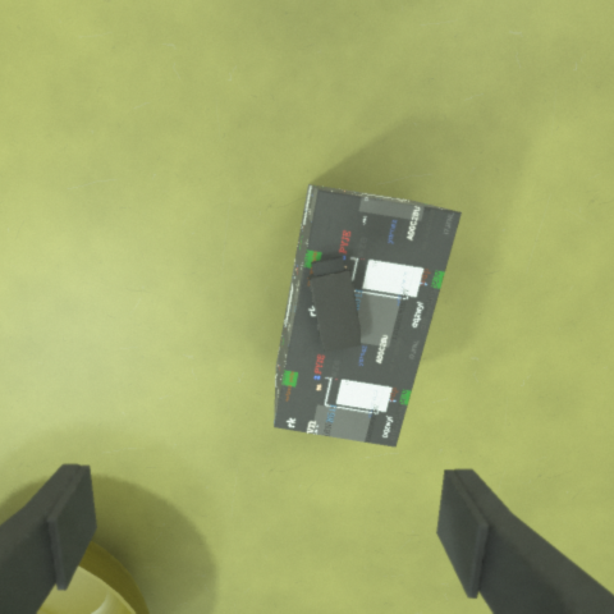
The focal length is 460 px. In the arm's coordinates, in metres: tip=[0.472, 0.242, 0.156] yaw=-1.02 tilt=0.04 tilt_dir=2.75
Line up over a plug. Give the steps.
Plug: at (334, 303)
Going straight down, the gripper lands at: (275, 299)
Offset right in the image ≈ 0.029 m
Offset up in the image ≈ 0.024 m
Image right, in the arm's axes = (cos(yaw), sin(yaw)) = (cos(-1.02), sin(-1.02)) = (0.523, -0.852)
Image up, in the arm's axes = (-sin(yaw), cos(yaw)) = (0.852, 0.523)
Move = offset right * image right + offset up * image up = 0.029 * (0.523, -0.852) + 0.024 * (0.852, 0.523) = (0.036, -0.012) m
Target = tip + move = (0.472, 0.242) + (0.036, -0.012) = (0.508, 0.230) m
Distance to move = sqrt(0.036^2 + (-0.012)^2) = 0.038 m
Lined up before moving (within 0.02 m)? 0.038 >= 0.02, so no
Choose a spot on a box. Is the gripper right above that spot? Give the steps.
Box: at (388, 310)
Going straight down, the gripper lands at: (275, 299)
Offset right in the image ≈ 0.055 m
Offset up in the image ≈ 0.018 m (measured in the arm's xy plane; from this camera angle, the point appears below the landing spot)
Image right, in the arm's axes = (cos(yaw), sin(yaw)) = (cos(-1.02), sin(-1.02)) = (0.523, -0.852)
Image up, in the arm's axes = (-sin(yaw), cos(yaw)) = (0.852, 0.523)
Move = offset right * image right + offset up * image up = 0.055 * (0.523, -0.852) + 0.018 * (0.852, 0.523) = (0.044, -0.037) m
Target = tip + move = (0.472, 0.242) + (0.044, -0.037) = (0.516, 0.205) m
Distance to move = sqrt(0.044^2 + (-0.037)^2) = 0.057 m
Lined up (within 0.02 m)? 0.057 >= 0.02, so no
